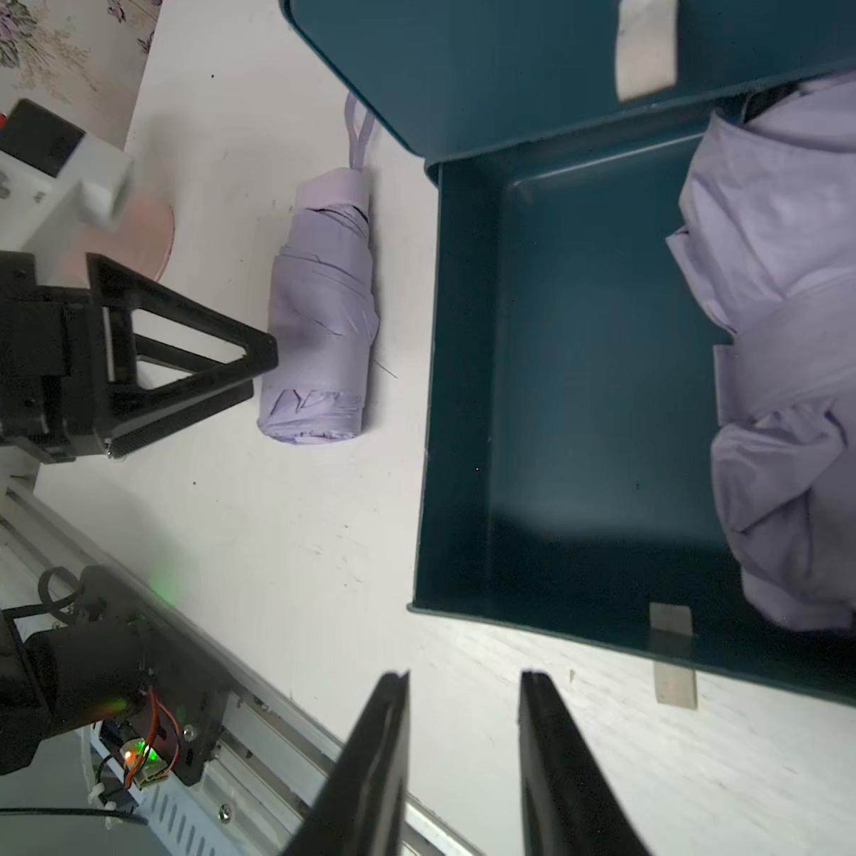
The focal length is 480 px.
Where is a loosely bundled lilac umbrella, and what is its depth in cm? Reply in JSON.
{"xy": [323, 319], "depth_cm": 27.8}
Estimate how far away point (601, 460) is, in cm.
21.1
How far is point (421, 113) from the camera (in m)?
0.161
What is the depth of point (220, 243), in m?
0.381
